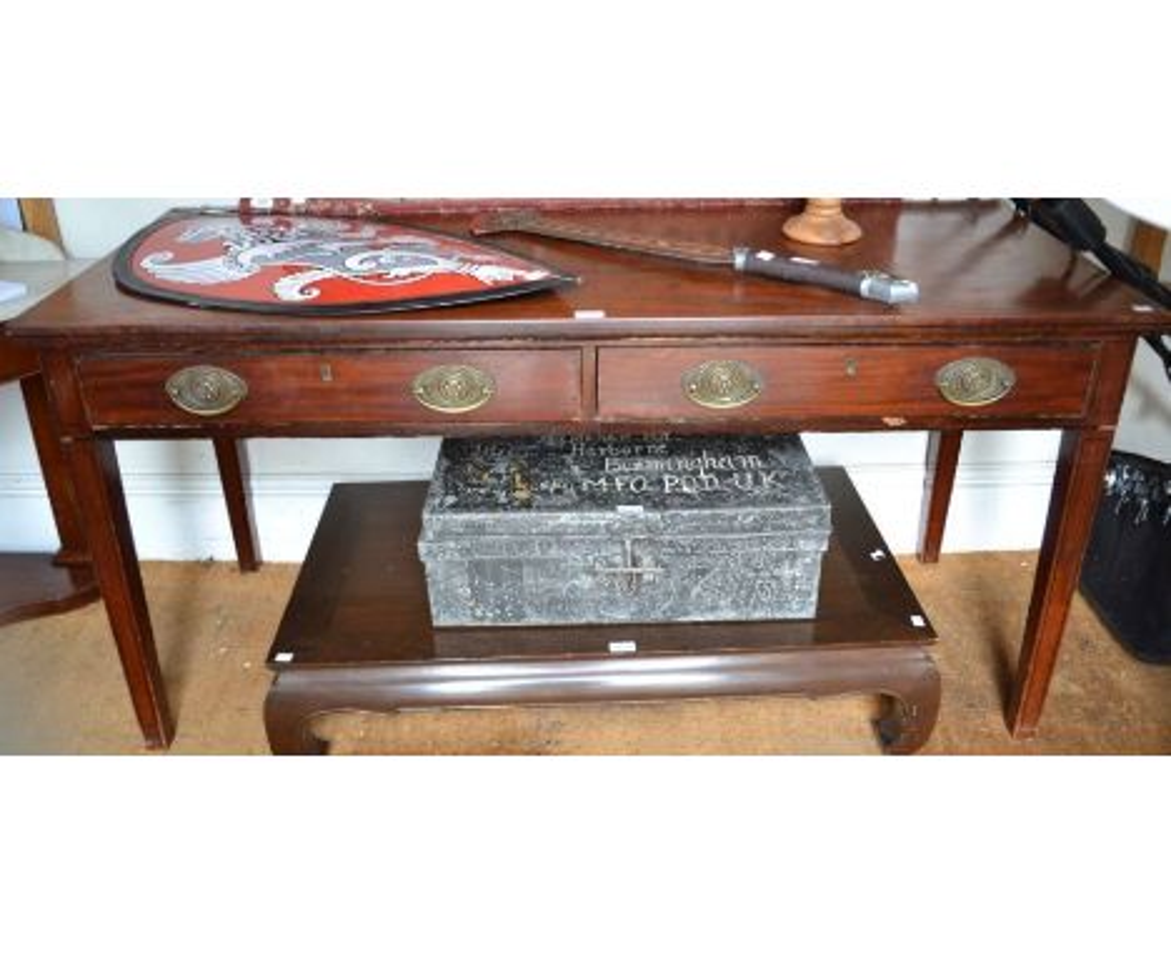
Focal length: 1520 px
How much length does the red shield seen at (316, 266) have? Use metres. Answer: 0.64 metres
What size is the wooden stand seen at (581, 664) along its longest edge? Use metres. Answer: 0.97 metres
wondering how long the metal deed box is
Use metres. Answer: 0.61 metres
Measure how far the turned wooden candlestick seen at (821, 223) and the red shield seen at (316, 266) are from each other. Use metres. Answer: 0.73 metres
